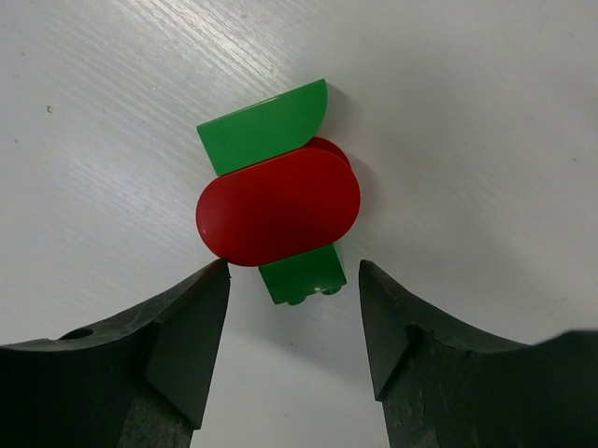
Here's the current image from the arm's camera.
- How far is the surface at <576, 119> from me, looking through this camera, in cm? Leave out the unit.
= 15.4
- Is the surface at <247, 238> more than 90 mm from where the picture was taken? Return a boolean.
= True
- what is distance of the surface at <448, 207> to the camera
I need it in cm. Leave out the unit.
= 16.9
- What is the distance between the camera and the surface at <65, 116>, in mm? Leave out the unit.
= 156
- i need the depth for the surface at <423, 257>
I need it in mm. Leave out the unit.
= 177
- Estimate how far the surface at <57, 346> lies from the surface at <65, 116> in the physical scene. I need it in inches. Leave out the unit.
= 5.2
